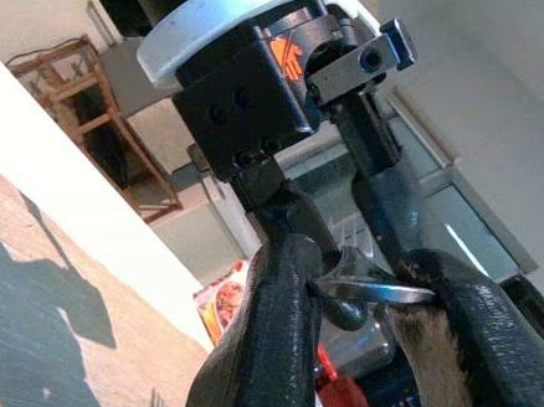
camera-nearest of the spot at column 262, row 310 and the spot at column 34, row 276 - The spot at column 262, row 310.
the spot at column 58, row 148 range from camera - 0.39m.
range offset the spot at column 101, row 180 behind the spot at column 150, row 329 - 0.10m.
the spot at column 194, row 130 camera range - 0.15m.
depth to the spot at column 70, row 400 - 0.21m.
